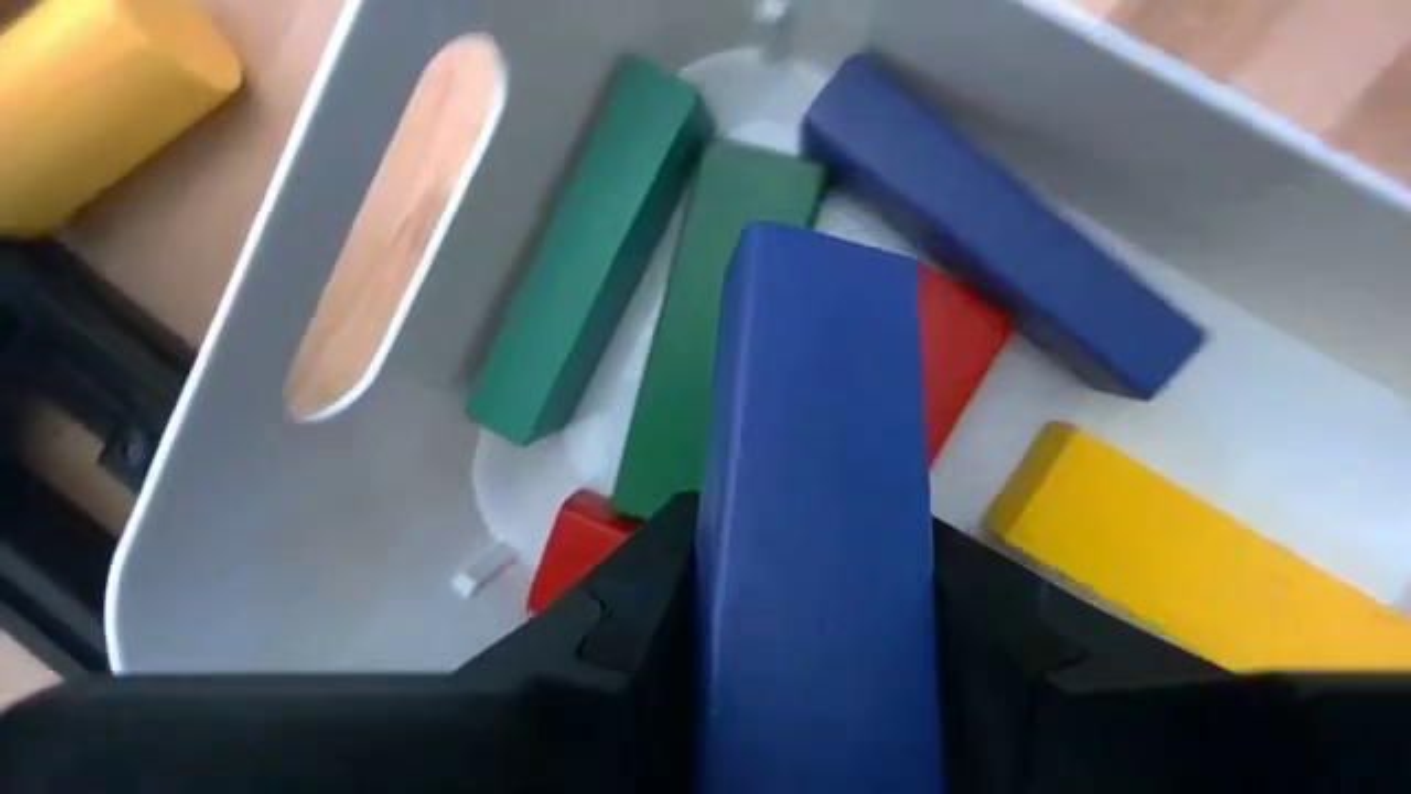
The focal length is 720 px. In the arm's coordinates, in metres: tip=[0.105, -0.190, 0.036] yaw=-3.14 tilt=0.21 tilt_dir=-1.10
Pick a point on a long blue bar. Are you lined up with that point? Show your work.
Long blue bar: at (814, 466)
Where the gripper would land: (777, 529)
Gap right in the picture ≈ 0.004 m
Gap up in the picture ≈ 0.017 m
Picture right, in the arm's axes = (cos(yaw), sin(yaw)) = (cos(-3.14), sin(-3.14)) = (-1.000, -0.002)
Picture up, in the arm's axes = (-sin(yaw), cos(yaw)) = (0.002, -1.000)
Move = gap right × picture right + gap up × picture up = 0.004 × (-1.000, -0.002) + 0.017 × (0.002, -1.000) = (-0.004, -0.017) m
Target = tip + move = (0.105, -0.190) + (-0.004, -0.017) = (0.101, -0.207) m
Distance to move = √((-0.004)² + (-0.017)²) = 0.017 m
Lined up (within 0.02 m)? 0.017 < 0.02, so yes
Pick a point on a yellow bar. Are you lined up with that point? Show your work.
Yellow bar: at (1180, 554)
Where the gripper would land: (777, 529)
Gap right in the picture ≈ 0.070 m
Gap up in the picture ≈ -0.010 m
Picture right, in the arm's axes = (cos(yaw), sin(yaw)) = (cos(-3.14), sin(-3.14)) = (-1.000, -0.002)
Picture up, in the arm's axes = (-sin(yaw), cos(yaw)) = (0.002, -1.000)
Move = gap right × picture right + gap up × picture up = 0.070 × (-1.000, -0.002) + (-0.010) × (0.002, -1.000) = (-0.070, 0.010) m
Target = tip + move = (0.105, -0.190) + (-0.070, 0.010) = (0.035, -0.180) m
Distance to move = √((-0.070)² + 0.010²) = 0.071 m
Lined up (within 0.02 m)? 0.071 ≥ 0.02, so no
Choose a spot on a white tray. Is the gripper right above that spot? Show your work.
White tray: at (267, 508)
Where the gripper would land: (777, 529)
Gap right in the picture ≈ -0.073 m
Gap up in the picture ≈ 0.005 m
Picture right, in the arm's axes = (cos(yaw), sin(yaw)) = (cos(-3.14), sin(-3.14)) = (-1.000, -0.002)
Picture up, in the arm's axes = (-sin(yaw), cos(yaw)) = (0.002, -1.000)
Move = gap right × picture right + gap up × picture up = -0.073 × (-1.000, -0.002) + 0.005 × (0.002, -1.000) = (0.073, -0.005) m
Target = tip + move = (0.105, -0.190) + (0.073, -0.005) = (0.178, -0.195) m
Distance to move = √(0.073² + (-0.005)²) = 0.073 m
Lined up (within 0.02 m)? 0.073 ≥ 0.02, so no
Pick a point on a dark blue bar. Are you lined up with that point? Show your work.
Dark blue bar: at (1004, 221)
Where the gripper would land: (777, 529)
Gap right in the picture ≈ 0.036 m
Gap up in the picture ≈ 0.047 m
Picture right, in the arm's axes = (cos(yaw), sin(yaw)) = (cos(-3.14), sin(-3.14)) = (-1.000, -0.002)
Picture up, in the arm's axes = (-sin(yaw), cos(yaw)) = (0.002, -1.000)
Move = gap right × picture right + gap up × picture up = 0.036 × (-1.000, -0.002) + 0.047 × (0.002, -1.000) = (-0.036, -0.047) m
Target = tip + move = (0.105, -0.190) + (-0.036, -0.047) = (0.069, -0.237) m
Distance to move = √((-0.036)² + (-0.047)²) = 0.059 m
Lined up (within 0.02 m)? 0.059 ≥ 0.02, so no
